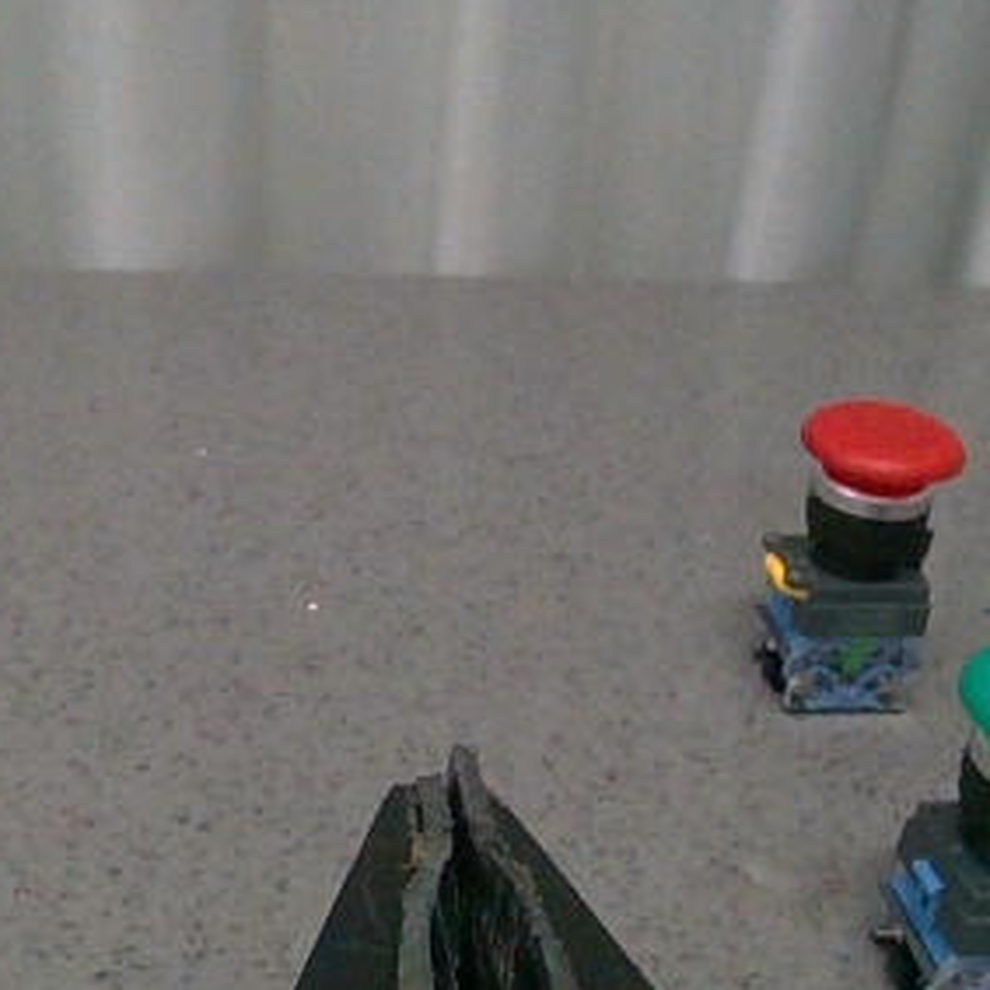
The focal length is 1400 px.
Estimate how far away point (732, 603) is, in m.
0.41
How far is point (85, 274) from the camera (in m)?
0.67
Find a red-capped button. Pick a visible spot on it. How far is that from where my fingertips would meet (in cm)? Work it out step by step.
Where the fingertips would meet: at (431, 771), depth ~ 10.2 cm
Red-capped button: at (876, 446), depth ~ 33.5 cm
Ahead = object depth - fingertip depth = 33.5 - 10.2 = 23.3 cm
Right of the fingertips ~ 13.1 cm
Down from the fingertips ~ -3.6 cm
Straight-line distance = sqrt(ahead**2 + right**2 + down**2) = sqrt(23.3**2 + 13.1**2 + (-3.6)**2) = 27.0 cm
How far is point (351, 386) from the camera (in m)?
0.55
